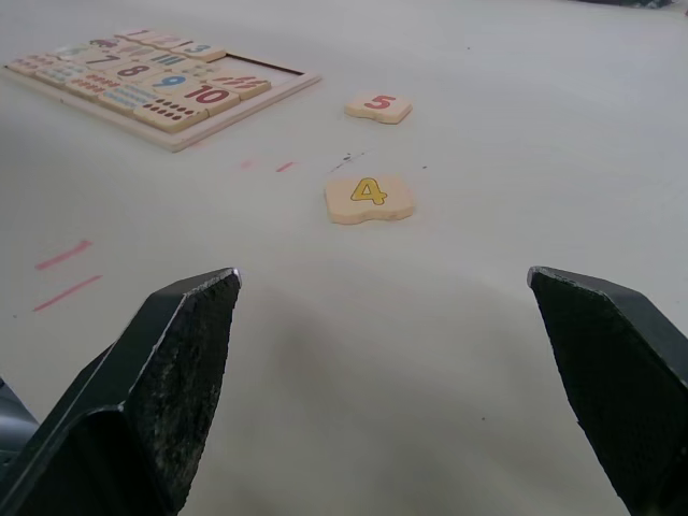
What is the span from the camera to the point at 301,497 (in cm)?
9.2

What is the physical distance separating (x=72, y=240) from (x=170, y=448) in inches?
5.12

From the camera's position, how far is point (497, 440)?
0.098 meters

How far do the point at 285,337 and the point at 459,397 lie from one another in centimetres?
5.2

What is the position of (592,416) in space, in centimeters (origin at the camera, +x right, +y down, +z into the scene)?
(4.6, 2.9, 7.6)

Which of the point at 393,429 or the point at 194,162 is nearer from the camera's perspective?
the point at 393,429

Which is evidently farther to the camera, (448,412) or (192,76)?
(192,76)

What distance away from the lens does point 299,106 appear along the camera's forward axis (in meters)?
0.253

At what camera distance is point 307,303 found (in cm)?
13.6

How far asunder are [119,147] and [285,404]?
0.173 m

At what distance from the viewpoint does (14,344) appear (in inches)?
4.91

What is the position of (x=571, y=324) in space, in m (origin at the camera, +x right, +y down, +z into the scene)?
(0.045, 0.013, 0.083)

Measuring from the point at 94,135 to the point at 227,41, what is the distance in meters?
0.172

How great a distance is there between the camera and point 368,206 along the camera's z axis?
171 millimetres

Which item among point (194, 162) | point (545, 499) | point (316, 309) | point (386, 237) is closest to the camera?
point (545, 499)

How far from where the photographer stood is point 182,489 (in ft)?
0.220

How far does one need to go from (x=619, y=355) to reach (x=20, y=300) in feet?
0.553

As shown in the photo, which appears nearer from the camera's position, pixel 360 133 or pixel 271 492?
pixel 271 492

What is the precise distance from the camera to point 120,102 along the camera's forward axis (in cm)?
24.7

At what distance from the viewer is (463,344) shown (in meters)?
0.121

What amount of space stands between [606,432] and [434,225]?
0.106m

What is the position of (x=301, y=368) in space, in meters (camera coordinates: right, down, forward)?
(-0.012, 0.031, 0.118)

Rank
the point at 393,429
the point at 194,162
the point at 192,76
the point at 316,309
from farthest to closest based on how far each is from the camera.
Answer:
the point at 192,76 → the point at 194,162 → the point at 316,309 → the point at 393,429
